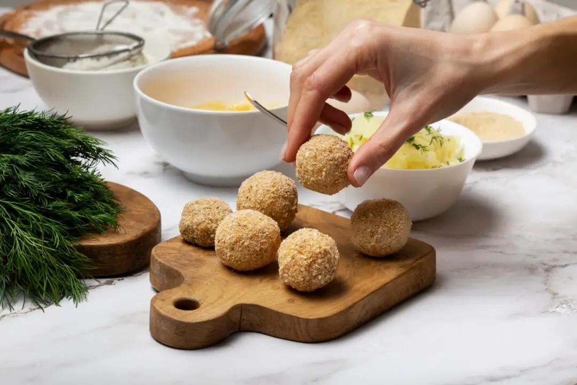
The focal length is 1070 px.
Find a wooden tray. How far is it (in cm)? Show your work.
Position in the image: (274, 304)
Edges: (151, 304), (433, 274)
Apparent size = sqrt((433 - 151)^2 + (304 - 274)^2) = 284 px
True size ≈ 19.2 cm
Distance = focal length * true size / apparent size = 1070 * 19.2 / 284 = 72.3 cm
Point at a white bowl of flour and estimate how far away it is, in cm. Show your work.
Position in the image: (94, 86)
Edges: (39, 95), (170, 56)
Apparent size = sqrt((170 - 39)^2 + (95 - 56)^2) = 137 px
True size ≈ 12.9 cm
Distance = focal length * true size / apparent size = 1070 * 12.9 / 137 = 100.8 cm
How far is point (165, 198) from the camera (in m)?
0.908
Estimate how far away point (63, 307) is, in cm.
73.8
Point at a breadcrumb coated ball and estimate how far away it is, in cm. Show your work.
Position in the image: (308, 260)
Edges: (291, 287), (323, 233)
Apparent size = sqrt((323 - 291)^2 + (287 - 233)^2) = 63 px
True size ≈ 4.2 cm
Distance = focal length * true size / apparent size = 1070 * 4.2 / 63 = 71.3 cm
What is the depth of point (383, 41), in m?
0.745
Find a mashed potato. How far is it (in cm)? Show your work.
Position in the image: (413, 148)
Edges: (350, 131), (462, 159)
Apparent size = sqrt((462 - 350)^2 + (159 - 131)^2) = 115 px
True size ≈ 9.3 cm
Distance = focal length * true size / apparent size = 1070 * 9.3 / 115 = 86.5 cm
